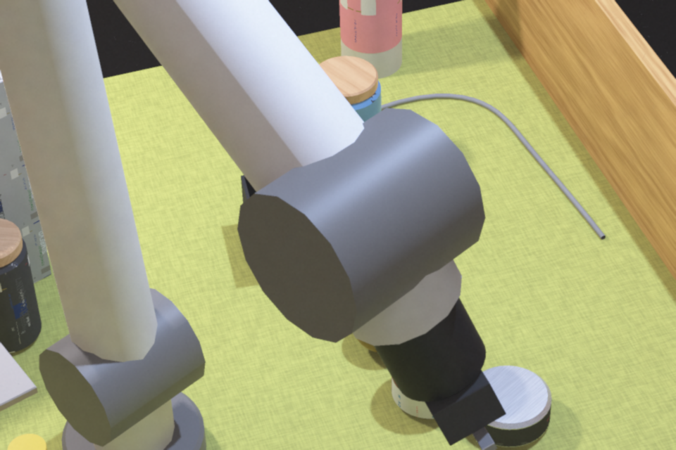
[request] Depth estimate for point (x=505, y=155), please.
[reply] 210 cm or so.
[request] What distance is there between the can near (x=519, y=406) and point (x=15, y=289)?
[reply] Around 52 cm.
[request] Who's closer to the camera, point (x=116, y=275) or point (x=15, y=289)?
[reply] Point (x=116, y=275) sits closer.
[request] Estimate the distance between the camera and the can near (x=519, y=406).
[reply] The can near (x=519, y=406) sits about 176 cm away.
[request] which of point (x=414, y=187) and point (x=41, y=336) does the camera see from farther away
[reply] Looks like point (x=41, y=336).
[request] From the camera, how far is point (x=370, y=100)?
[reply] Around 201 cm.
